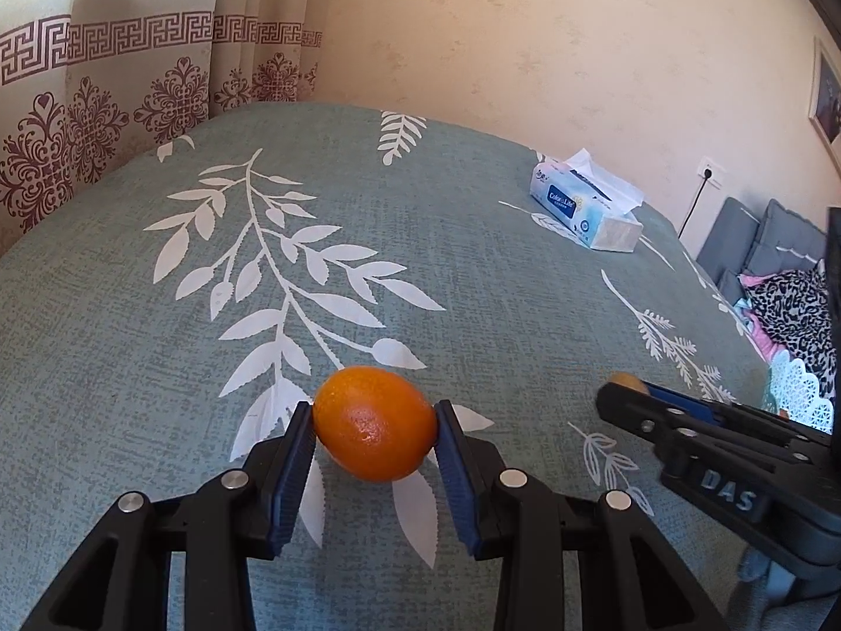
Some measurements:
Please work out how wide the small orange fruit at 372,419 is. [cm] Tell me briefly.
Looks like 4cm.

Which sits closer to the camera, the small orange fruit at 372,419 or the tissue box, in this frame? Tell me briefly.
The small orange fruit sits closer.

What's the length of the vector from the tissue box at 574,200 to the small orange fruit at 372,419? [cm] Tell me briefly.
I get 35cm.

